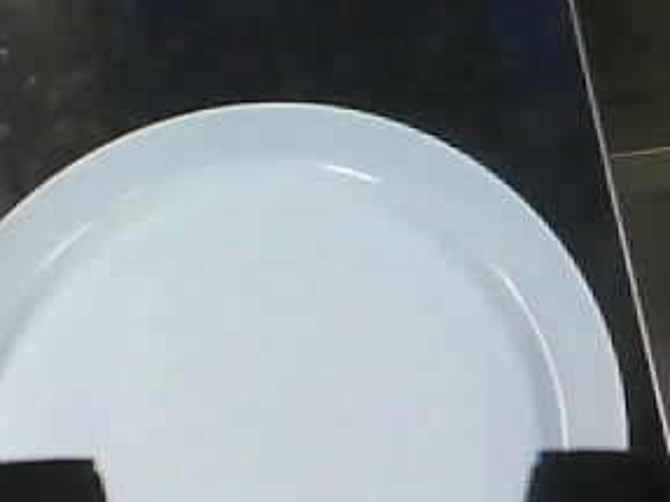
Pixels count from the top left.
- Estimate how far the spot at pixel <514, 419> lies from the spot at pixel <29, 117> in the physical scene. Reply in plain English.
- Estimated: 0.179 meters.
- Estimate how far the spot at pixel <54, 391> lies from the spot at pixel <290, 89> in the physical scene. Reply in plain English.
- Estimated: 0.115 meters.
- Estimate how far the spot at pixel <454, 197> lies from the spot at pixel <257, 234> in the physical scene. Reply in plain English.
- Estimated: 0.057 meters.
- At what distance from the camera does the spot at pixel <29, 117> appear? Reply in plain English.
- Approximately 0.364 meters.
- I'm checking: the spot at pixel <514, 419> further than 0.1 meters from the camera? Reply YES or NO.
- YES
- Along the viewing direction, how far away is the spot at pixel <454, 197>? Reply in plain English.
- 0.317 meters from the camera.
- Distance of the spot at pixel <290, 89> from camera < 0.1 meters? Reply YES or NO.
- NO
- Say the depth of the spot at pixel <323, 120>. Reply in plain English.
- Around 0.327 meters.
